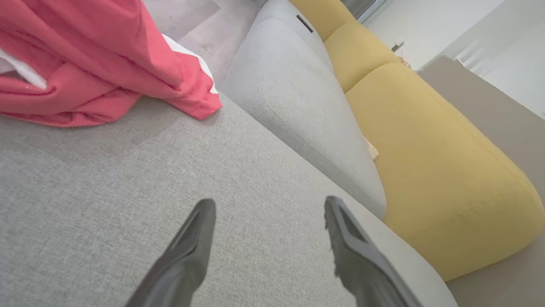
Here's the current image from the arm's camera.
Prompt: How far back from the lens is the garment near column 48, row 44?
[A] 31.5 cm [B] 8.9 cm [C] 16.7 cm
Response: C

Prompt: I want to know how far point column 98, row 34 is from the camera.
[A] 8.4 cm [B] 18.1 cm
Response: B

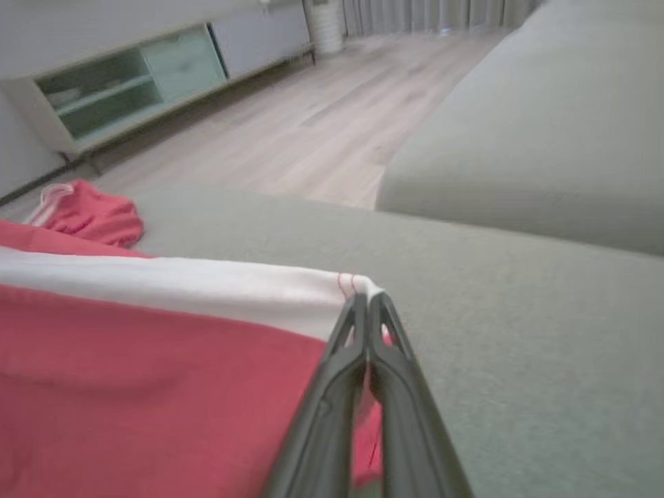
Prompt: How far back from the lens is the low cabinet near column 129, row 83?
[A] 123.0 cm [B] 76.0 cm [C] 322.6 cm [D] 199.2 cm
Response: D

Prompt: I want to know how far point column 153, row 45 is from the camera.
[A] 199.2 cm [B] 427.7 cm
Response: A

